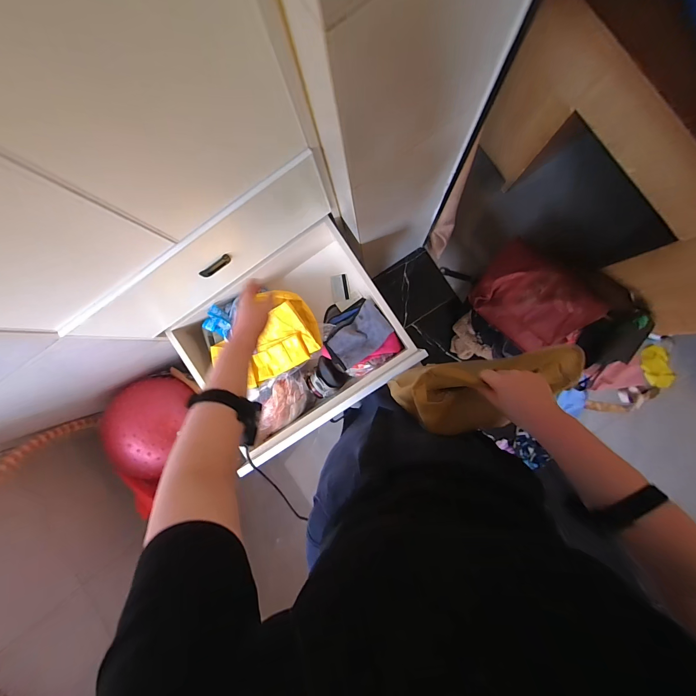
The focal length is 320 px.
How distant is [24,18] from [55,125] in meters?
0.095

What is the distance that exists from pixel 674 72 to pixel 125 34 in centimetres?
109.9

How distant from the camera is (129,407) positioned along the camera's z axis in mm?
1019

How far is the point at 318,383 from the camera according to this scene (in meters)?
1.015

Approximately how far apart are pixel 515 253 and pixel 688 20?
630 mm

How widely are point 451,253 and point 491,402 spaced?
1.388m

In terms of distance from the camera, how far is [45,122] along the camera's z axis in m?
0.389

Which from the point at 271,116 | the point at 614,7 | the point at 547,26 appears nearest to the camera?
the point at 271,116

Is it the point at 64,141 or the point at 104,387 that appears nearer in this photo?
the point at 64,141

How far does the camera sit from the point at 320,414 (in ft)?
2.911

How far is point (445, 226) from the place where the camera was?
1.295 meters

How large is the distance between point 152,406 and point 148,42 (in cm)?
92.3

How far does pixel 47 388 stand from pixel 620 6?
1712 mm

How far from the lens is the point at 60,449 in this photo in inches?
42.42

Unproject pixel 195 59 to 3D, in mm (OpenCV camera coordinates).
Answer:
(-218, -414, 464)

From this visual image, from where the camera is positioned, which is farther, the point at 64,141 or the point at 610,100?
the point at 610,100

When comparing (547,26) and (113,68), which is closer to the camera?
(113,68)

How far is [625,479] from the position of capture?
15.73 inches

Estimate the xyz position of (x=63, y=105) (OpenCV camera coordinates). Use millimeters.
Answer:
(-349, -298, 398)

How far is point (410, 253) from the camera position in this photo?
1.467 metres

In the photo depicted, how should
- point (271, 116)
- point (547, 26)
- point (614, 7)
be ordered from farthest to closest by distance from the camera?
point (547, 26) → point (614, 7) → point (271, 116)

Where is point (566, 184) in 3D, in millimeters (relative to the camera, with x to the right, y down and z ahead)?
(833, -623, 1230)

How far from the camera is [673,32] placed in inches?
27.54
